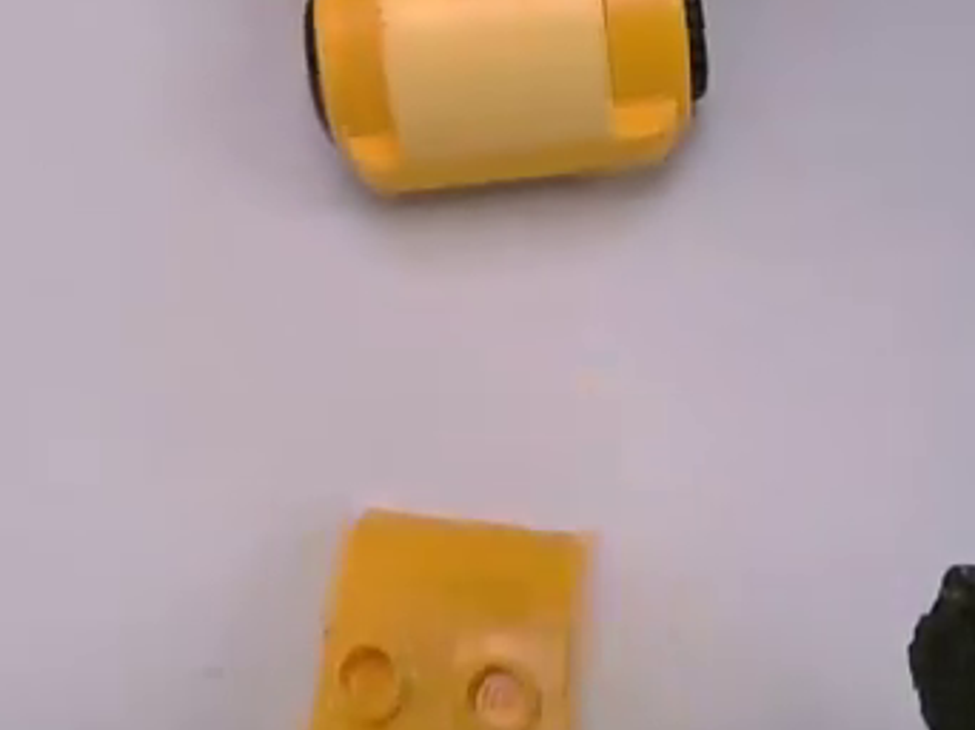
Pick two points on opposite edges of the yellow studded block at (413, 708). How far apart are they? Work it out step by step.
True size ≈ 3.1 cm
Endpoints: (316, 702), (572, 720)
Apparent size = √((572 - 316)² + (720 - 702)²) = 257 px
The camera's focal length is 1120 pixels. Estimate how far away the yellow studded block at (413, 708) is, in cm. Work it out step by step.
Distance from the camera = focal length × true size / apparent size = 1120 × 3.1 / 257 = 13.5 cm
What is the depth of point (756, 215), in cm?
17.5
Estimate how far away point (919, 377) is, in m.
0.159
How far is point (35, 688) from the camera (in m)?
0.168
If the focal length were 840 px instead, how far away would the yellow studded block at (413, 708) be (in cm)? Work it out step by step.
Distance from the camera = focal length × true size / apparent size = 840 × 3.1 / 257 = 10.1 cm
